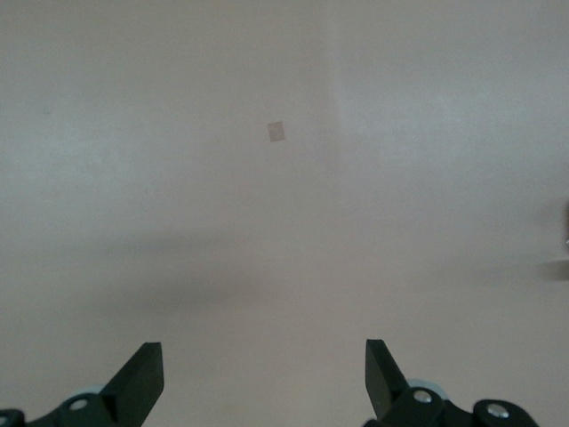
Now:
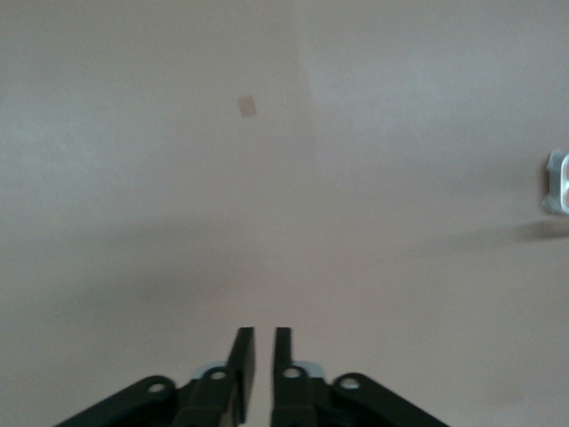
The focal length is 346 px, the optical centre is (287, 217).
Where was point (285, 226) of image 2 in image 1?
[306, 249]
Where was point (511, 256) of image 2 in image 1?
[533, 294]
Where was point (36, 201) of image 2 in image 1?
[69, 211]
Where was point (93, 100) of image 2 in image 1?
[131, 119]
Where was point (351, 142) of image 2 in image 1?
[376, 171]
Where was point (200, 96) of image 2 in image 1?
[232, 120]
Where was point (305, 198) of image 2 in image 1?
[327, 223]
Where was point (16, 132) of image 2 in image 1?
[58, 144]
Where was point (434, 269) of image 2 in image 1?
[453, 301]
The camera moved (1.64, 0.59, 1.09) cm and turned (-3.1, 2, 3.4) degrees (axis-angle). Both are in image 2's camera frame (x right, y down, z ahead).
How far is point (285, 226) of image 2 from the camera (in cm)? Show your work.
Same point in image 1: (306, 249)
Lens distortion: small
Without the rotation = (306, 249) rotated by (3.1, -2, -3.4) degrees = (295, 229)
Disparity in x = 295 - 285 = 10 px
Pixels from centre = 295 - 287 = 8 px
Depth = (focal length * move right - pixels from centre * move ahead) / disparity = (346 * 1.64 - 8 * 1.09) / 10 = (567.44 - 8.72) / 10 = 558.72 / 10 = 55.9 cm
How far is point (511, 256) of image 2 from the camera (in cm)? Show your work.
Same point in image 1: (533, 294)
Lens distortion: small
Without the rotation = (533, 294) rotated by (3.1, -2, -3.4) degrees = (517, 259)
Disparity in x = 517 - 511 = 6 px, too small to triangulate
Depth ~ 58.7 cm
